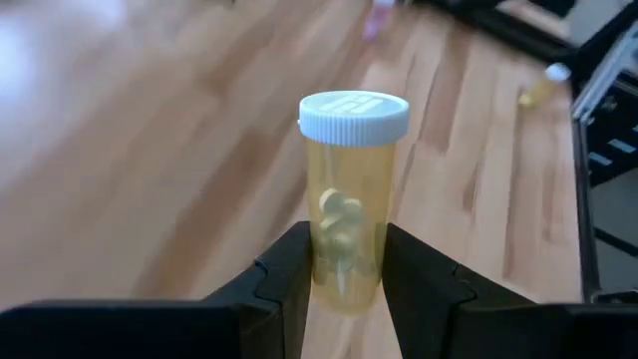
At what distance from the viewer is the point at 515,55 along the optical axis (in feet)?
1.780

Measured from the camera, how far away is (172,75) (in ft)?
1.166

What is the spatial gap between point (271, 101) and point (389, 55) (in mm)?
200

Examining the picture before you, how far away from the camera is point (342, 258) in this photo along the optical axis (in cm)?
9.1

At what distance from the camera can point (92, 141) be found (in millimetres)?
297

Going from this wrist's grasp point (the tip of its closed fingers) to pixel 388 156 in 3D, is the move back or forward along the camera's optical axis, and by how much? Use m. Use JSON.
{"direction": "back", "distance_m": 0.027}

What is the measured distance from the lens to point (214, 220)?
11.35 inches

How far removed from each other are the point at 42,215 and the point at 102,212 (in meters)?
0.042

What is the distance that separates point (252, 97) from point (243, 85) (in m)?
0.020

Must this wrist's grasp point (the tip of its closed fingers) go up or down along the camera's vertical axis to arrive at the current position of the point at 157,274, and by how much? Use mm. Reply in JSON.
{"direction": "down", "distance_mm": 55}

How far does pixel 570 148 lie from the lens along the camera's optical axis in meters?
0.455

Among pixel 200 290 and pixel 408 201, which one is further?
pixel 408 201

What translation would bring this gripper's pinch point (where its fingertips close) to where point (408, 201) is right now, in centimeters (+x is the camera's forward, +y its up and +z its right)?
(23.7, -0.2, 8.3)

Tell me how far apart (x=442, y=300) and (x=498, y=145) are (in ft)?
1.390

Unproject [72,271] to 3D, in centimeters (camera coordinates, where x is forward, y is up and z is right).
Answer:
(24.4, -6.8, -19.0)

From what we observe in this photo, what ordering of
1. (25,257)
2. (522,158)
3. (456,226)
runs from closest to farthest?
(25,257) < (456,226) < (522,158)

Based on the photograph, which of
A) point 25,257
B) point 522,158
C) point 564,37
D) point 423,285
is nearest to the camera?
point 423,285

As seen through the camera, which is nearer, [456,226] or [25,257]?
[25,257]

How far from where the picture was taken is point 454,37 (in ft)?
1.721

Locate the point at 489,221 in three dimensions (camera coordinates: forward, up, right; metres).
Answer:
(0.358, -0.044, 0.188)

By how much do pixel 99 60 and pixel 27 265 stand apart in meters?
0.220

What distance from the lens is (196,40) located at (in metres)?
0.390

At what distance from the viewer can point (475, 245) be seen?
1.109 ft

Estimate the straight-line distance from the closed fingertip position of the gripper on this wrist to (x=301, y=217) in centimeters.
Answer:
20.2

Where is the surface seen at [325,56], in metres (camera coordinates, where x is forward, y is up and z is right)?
(0.429, 0.168, 0.006)

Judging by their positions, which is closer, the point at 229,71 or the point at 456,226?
the point at 456,226

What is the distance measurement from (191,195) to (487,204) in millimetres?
319
